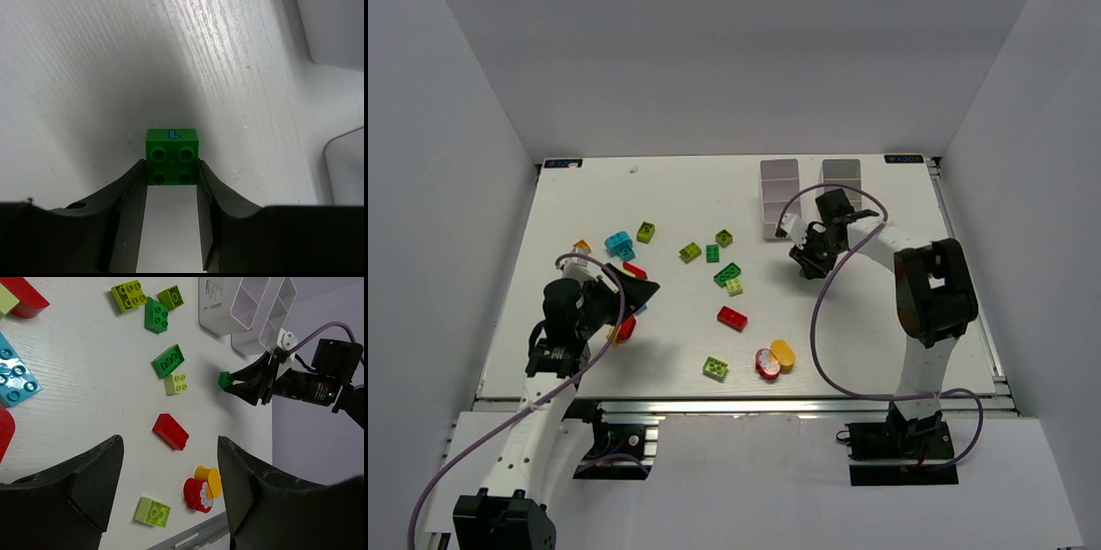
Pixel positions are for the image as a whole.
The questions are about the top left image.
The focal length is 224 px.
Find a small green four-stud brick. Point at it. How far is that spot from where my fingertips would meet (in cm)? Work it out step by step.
Where the fingertips would meet: at (172, 164), depth ≈ 14.9 cm
Small green four-stud brick: at (171, 156), depth ≈ 13.3 cm
Ahead = object depth − fingertip depth = 13.3 − 14.9 = -1.6 cm
Right of the fingertips ≈ 0.0 cm
Down from the fingertips ≈ -0.7 cm
Straight-line distance = √(ahead² + right² + down²) = √((-1.6)² + 0.0² + (-0.7)²) = 1.7 cm
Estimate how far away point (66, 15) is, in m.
0.117
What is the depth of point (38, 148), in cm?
14.6
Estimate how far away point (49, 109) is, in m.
0.136
